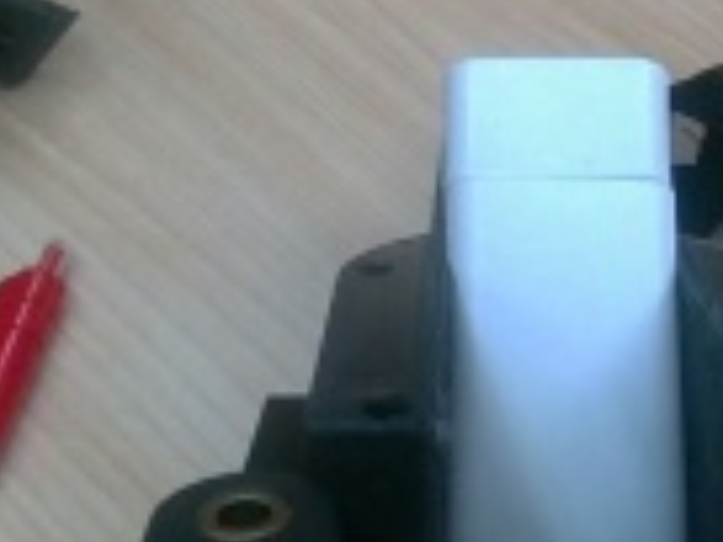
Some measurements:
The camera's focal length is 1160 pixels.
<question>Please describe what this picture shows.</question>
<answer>The picture shows a long white object in front of dark mechanical parts, above a light wood-grain surface with a partly visible red object at the left edge.</answer>
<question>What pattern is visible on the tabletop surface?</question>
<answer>The tabletop has a light wood-grain pattern of diagonal streaks.</answer>
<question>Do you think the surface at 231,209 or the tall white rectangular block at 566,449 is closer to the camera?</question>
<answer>The tall white rectangular block at 566,449</answer>
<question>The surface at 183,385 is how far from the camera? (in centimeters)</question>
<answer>25.7 centimeters</answer>
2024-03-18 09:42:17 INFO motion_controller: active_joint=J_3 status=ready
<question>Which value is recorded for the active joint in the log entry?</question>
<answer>J_3</answer>
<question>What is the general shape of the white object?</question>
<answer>Elongated rectangle with rounded corners</answer>
